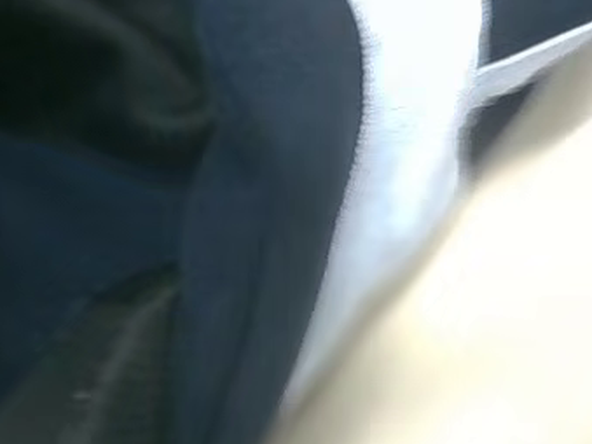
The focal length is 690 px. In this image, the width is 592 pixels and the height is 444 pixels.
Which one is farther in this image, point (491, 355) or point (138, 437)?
point (491, 355)

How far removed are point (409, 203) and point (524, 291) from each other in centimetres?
2.6

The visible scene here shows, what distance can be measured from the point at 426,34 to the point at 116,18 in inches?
1.77

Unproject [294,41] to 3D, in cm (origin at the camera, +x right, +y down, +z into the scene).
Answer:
(0.0, -2.4, 9.0)

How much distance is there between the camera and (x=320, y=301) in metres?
0.10

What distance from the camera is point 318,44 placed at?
0.299ft

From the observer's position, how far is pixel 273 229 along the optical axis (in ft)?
0.29

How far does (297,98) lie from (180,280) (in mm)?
27

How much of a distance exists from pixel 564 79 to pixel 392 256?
0.05 meters

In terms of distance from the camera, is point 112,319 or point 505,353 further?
point 505,353

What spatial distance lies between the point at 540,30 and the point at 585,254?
1.54 inches

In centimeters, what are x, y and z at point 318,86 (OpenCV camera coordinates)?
(0.3, -1.8, 9.1)

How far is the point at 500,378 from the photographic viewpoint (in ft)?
0.36

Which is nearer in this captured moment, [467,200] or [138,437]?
[138,437]

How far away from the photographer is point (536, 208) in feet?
0.37

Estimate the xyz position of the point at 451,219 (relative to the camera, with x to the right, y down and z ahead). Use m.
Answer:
(0.026, 0.000, 0.111)

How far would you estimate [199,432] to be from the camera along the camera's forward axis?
89mm

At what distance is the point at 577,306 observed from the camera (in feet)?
0.36

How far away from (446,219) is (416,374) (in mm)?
26

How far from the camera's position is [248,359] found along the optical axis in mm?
91

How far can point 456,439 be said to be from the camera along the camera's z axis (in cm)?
10.8
